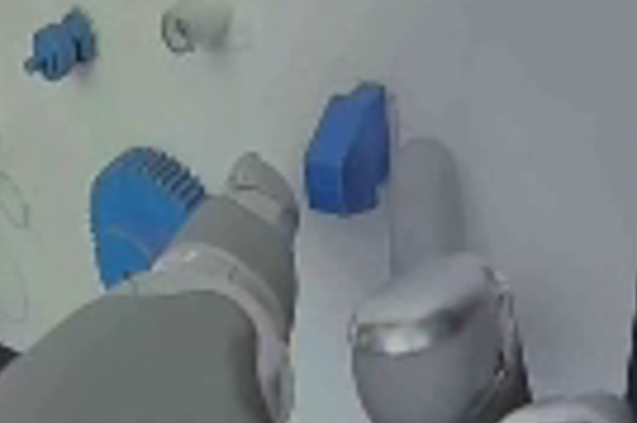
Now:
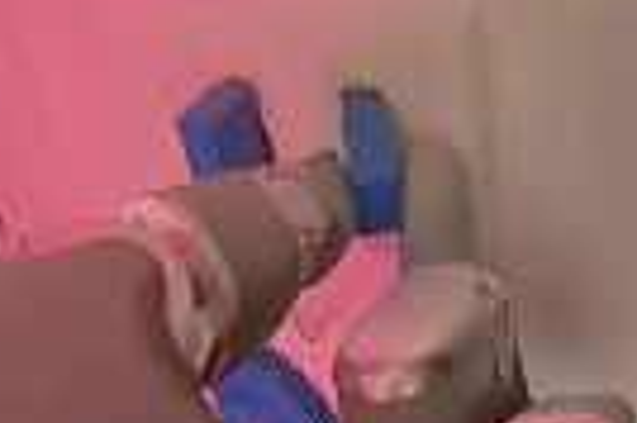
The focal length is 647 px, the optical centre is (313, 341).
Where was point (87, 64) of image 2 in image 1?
out of view
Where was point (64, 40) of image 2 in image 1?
out of view
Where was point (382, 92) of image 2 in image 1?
out of view
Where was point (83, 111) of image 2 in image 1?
out of view
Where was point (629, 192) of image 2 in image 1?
out of view
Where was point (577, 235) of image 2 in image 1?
out of view
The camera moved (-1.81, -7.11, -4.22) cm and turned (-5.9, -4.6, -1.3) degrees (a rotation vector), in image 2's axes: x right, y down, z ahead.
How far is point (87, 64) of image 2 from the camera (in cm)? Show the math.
Match in image 1: out of view, so can't triangulate
Depth ≈ 20.1 cm
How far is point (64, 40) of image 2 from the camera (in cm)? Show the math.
Match in image 1: out of view, so can't triangulate
Depth ≈ 20.1 cm
